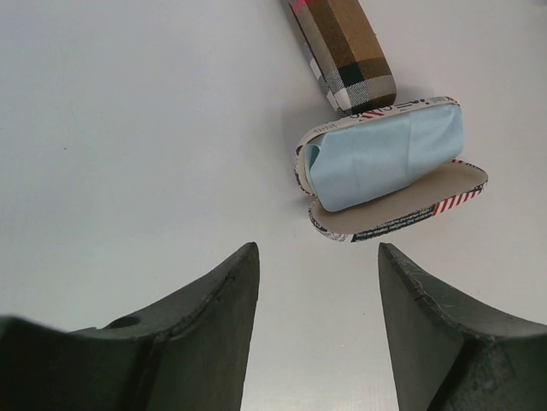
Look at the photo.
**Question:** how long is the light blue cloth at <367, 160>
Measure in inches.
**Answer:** 5.6 in.

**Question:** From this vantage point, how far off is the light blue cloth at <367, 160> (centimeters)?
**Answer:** 30.2 cm.

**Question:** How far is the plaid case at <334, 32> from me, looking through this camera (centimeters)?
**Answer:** 30.1 cm.

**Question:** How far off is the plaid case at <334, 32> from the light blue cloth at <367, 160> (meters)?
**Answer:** 0.108 m.

